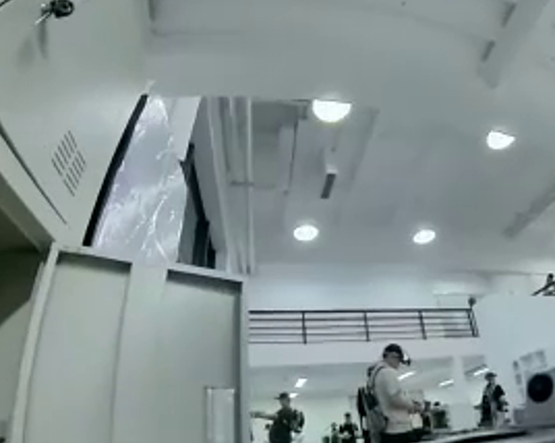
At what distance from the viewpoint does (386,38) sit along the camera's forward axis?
4.739ft

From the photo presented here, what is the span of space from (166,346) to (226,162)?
13.456 ft

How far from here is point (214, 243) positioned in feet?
15.824

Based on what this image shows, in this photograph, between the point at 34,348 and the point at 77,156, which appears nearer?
the point at 34,348

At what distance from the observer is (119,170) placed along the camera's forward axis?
0.581 meters

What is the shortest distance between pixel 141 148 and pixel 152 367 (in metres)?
0.524

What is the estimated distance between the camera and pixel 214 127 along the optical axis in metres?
3.676

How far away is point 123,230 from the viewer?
1.939ft

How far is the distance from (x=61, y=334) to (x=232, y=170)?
4.201m

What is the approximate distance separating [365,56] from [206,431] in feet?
5.312

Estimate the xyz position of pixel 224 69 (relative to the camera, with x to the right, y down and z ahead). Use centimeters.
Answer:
(-23.8, -69.1, 142.9)

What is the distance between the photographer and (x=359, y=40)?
144.1 cm

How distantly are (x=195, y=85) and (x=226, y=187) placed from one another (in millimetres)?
3023

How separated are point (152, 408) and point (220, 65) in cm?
145.0

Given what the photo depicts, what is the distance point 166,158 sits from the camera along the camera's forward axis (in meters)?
0.869

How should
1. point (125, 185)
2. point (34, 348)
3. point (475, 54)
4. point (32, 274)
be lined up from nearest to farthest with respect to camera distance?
point (34, 348) → point (32, 274) → point (125, 185) → point (475, 54)

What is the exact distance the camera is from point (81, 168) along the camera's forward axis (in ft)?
1.343

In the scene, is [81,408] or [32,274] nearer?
[81,408]

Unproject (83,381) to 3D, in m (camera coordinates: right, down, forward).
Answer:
(-0.212, 0.157, 0.277)

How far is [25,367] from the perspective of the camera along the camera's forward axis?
0.832ft

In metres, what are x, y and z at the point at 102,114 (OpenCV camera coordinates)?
(-0.264, -0.173, 0.465)

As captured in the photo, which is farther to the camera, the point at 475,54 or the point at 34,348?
the point at 475,54

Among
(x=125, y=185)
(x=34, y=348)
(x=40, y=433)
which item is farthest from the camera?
(x=125, y=185)
